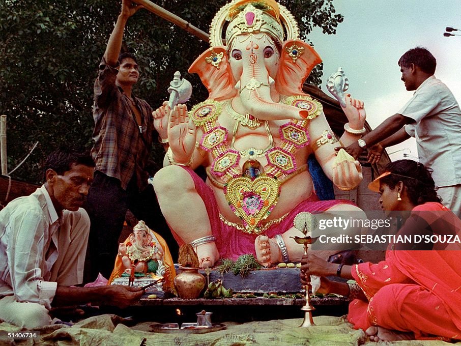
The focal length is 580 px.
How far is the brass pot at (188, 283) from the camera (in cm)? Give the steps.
Edge pixels: (189, 267), (189, 299)
True size ~ 20.0 cm
Size in pixels = 299 - 267 = 32 px
Distance = focal length * true size / size in pixels = 580 * 20.0 / 32 = 362.5 cm
